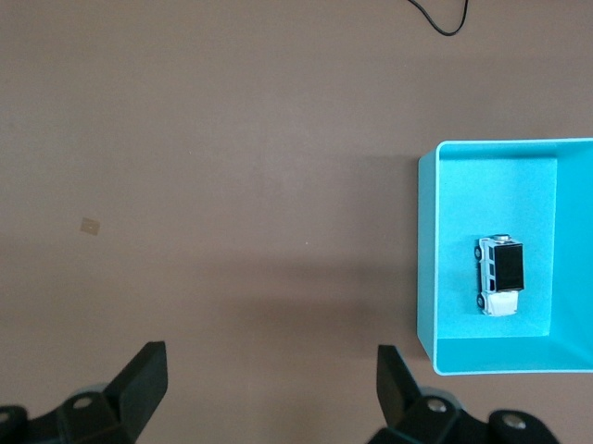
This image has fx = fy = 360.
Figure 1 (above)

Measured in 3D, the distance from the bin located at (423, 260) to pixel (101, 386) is 57 centimetres.
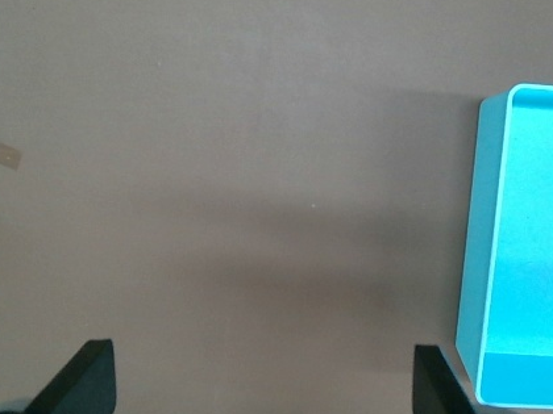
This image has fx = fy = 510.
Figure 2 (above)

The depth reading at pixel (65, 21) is 56 centimetres.
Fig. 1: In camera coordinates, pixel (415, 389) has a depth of 12 centimetres.
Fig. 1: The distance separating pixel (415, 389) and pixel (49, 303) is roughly 66 centimetres.
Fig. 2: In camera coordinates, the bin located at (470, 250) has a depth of 56 centimetres.
